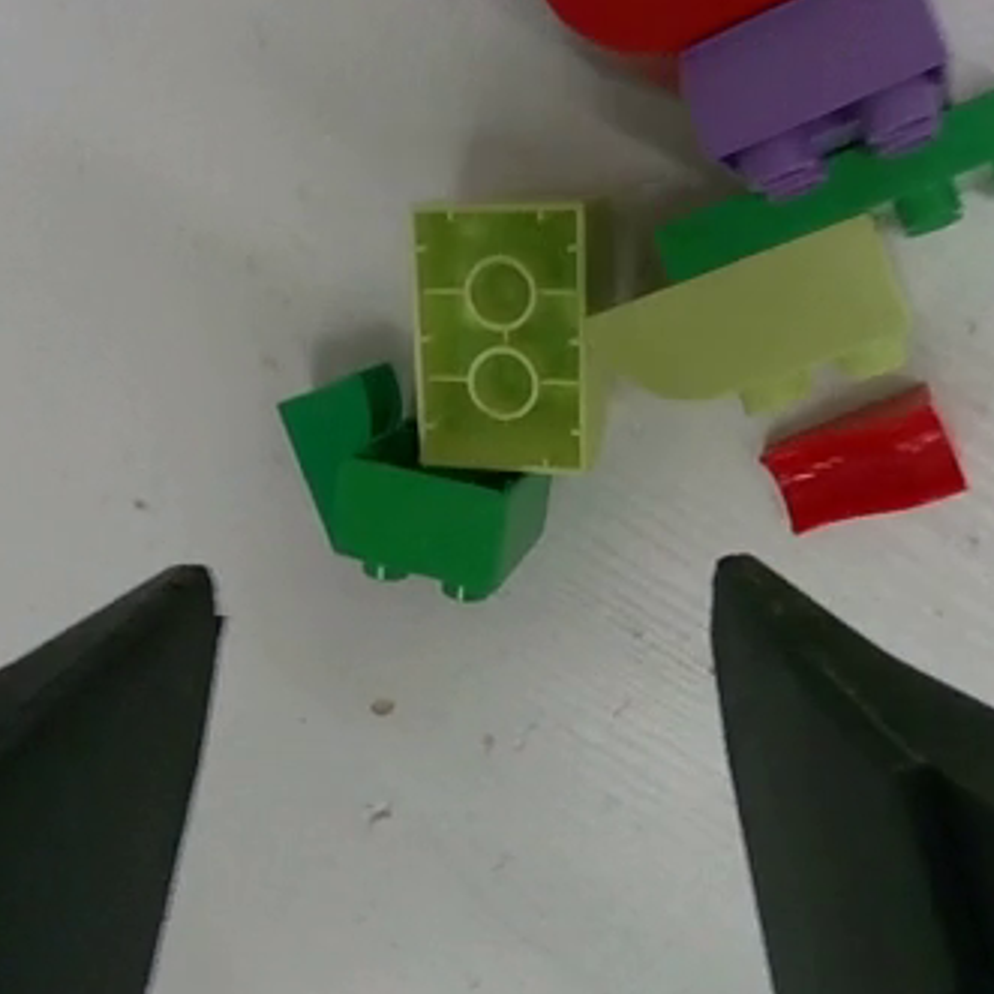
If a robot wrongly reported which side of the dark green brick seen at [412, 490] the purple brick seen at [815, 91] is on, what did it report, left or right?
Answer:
Left
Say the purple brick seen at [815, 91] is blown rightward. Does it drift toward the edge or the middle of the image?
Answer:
The edge
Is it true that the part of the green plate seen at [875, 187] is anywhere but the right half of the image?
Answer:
No
